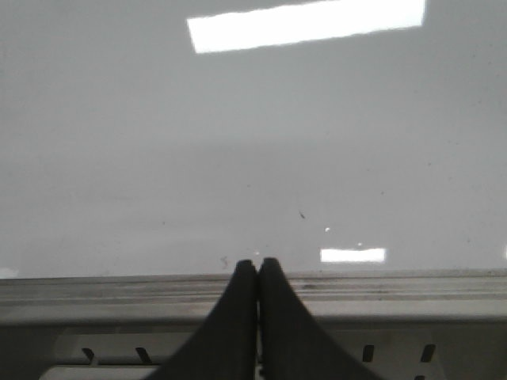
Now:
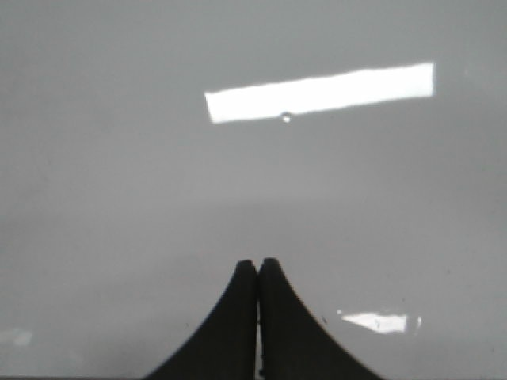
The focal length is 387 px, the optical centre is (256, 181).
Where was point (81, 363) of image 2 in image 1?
[52, 267]
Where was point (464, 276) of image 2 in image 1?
[448, 174]
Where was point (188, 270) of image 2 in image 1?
[162, 173]
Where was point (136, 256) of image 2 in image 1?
[105, 158]
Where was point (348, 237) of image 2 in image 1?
[331, 136]
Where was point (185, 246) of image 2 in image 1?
[157, 148]
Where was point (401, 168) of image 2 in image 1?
[390, 62]
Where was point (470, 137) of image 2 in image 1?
[465, 27]
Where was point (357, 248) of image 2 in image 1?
[340, 148]
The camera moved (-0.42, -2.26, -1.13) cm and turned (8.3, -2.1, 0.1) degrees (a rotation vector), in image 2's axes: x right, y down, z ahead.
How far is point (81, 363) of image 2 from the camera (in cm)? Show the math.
Same point in image 1: (52, 267)
Lens distortion: small
Without the rotation = (52, 267) rotated by (-8.3, 2.1, -0.1) degrees = (62, 326)
Shift in y = 326 - 363 = -37 px
Pixels from centre = 326 - 181 = 145 px
Depth = (focal length * move down - pixels from centre * move ahead) / shift = (387 * (-2.26) - 145 * (-1.13)) / (-37) = (-874.62 - (-163.85)) / (-37) = -710.77 / (-37) = 19.2 cm
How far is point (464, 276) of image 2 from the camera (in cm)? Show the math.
Same point in image 1: (448, 174)
Lens distortion: small
Without the rotation = (448, 174) rotated by (-8.3, 2.1, -0.1) degrees = (468, 230)
Shift in y = 230 - 276 = -46 px
Pixels from centre = 230 - 181 = 49 px
Depth = (focal length * move down - pixels from centre * move ahead) / shift = (387 * (-2.26) - 49 * (-1.13)) / (-46) = (-874.62 - (-55.37)) / (-46) = -819.25 / (-46) = 17.8 cm
